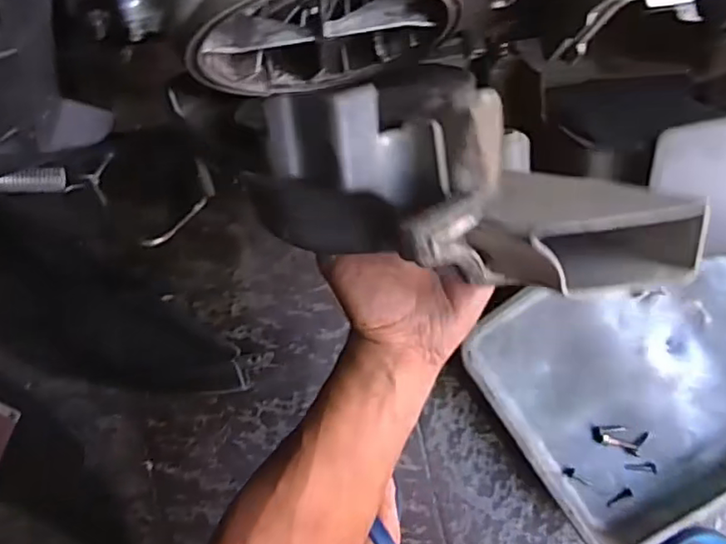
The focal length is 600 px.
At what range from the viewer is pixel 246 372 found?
62.8cm

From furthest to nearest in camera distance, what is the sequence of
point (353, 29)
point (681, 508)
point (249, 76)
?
point (681, 508) → point (249, 76) → point (353, 29)

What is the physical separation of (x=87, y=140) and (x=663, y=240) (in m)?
0.31

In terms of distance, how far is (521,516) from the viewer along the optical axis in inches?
25.00

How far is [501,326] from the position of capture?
0.64 meters

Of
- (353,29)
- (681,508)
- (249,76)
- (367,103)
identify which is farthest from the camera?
(681,508)

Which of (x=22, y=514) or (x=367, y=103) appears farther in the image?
(x=22, y=514)

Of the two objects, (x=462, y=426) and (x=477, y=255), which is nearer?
(x=477, y=255)

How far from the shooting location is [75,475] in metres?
0.63

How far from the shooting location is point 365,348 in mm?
385

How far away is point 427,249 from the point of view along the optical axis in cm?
25.0

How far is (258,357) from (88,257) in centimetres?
20.1

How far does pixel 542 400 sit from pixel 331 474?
1.078 ft

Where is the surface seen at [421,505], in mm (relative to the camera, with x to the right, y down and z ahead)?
(60, 249, 636)

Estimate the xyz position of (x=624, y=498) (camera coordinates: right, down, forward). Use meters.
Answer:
(0.265, 0.234, 0.631)

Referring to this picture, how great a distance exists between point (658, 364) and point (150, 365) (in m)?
0.53

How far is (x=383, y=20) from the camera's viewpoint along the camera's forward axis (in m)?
0.31

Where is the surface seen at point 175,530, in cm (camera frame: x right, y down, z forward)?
(-20.6, 28.4, 63.3)

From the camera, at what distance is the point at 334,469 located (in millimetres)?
381

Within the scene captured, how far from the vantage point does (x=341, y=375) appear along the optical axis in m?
0.39

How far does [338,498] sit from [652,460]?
0.40 metres

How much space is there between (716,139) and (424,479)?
1.493 ft

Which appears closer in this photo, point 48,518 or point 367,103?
point 367,103
